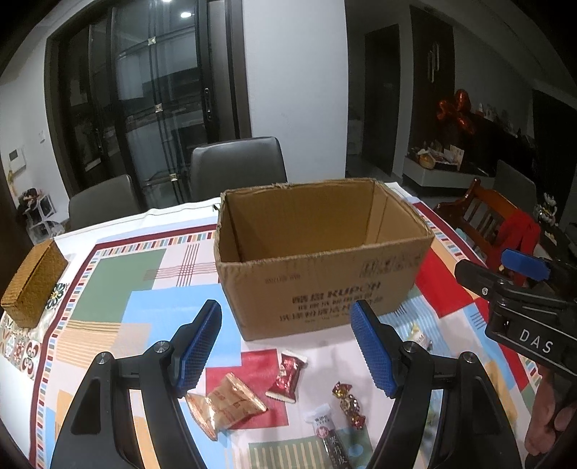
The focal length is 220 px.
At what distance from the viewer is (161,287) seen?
358mm

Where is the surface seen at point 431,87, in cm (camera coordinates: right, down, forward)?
(157.7, -170.6, 155.1)

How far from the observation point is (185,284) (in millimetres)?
364

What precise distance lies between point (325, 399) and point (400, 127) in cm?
280.1

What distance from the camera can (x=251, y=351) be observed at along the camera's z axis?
26.5 centimetres

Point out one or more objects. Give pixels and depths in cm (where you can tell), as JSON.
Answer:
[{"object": "open cardboard box", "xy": [317, 289], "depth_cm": 21.9}, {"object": "orange packet", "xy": [225, 402], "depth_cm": 18.4}, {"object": "red packet", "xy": [287, 377], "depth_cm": 22.2}, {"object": "dark bar", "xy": [330, 438]}, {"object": "woven brown box", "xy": [34, 285]}, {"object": "twisted red-gold candy", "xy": [348, 404], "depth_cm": 19.0}]

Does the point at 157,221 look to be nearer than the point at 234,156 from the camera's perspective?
Yes

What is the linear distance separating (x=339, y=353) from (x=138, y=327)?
12.33 inches

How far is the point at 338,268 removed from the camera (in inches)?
8.00

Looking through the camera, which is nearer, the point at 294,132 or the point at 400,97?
the point at 294,132

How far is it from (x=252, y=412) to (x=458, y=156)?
285.6cm

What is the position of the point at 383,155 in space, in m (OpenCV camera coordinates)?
(1.348, -1.243, 2.690)

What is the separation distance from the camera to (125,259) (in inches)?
16.70

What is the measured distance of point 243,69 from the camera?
36.29 inches

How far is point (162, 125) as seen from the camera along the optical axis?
1.12m

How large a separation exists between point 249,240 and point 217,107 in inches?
46.82

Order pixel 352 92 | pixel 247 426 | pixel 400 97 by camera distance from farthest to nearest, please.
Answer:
pixel 352 92
pixel 400 97
pixel 247 426

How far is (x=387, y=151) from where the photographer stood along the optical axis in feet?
8.38
